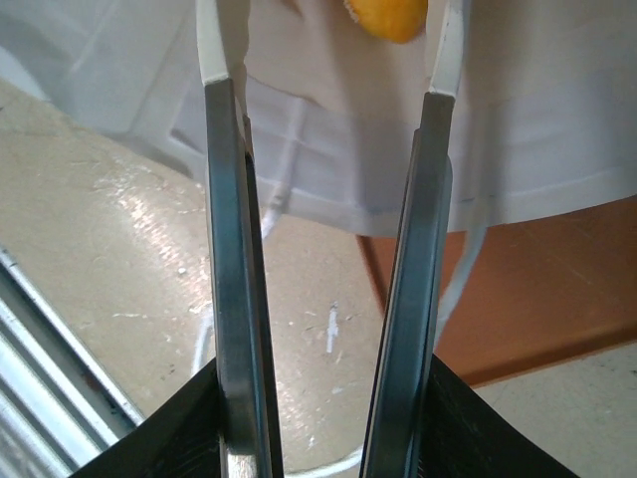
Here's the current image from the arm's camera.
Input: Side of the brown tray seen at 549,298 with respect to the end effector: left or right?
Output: Right
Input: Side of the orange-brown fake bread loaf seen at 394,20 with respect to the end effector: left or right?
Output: Right
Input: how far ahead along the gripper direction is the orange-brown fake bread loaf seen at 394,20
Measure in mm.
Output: 156 mm
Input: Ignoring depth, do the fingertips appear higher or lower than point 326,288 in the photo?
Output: Lower
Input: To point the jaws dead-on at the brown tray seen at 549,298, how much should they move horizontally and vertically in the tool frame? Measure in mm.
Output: 152 mm right, 84 mm down
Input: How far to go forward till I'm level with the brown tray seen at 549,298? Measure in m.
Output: 0.144 m
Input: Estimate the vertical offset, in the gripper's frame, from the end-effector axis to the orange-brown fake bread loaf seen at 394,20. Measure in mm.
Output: 79 mm up
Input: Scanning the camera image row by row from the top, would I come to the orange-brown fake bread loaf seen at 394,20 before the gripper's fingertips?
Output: Yes
